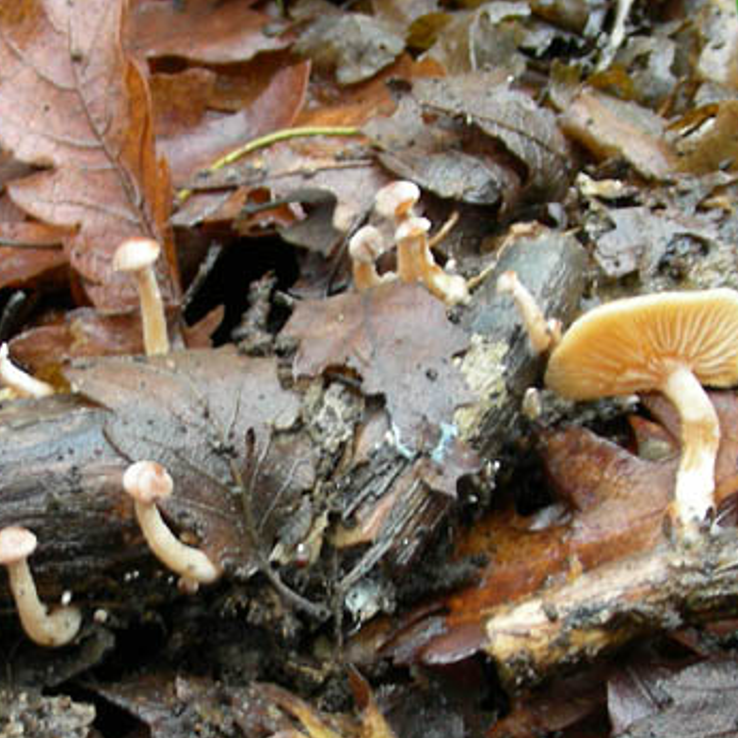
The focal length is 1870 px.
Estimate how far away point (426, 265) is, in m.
0.429
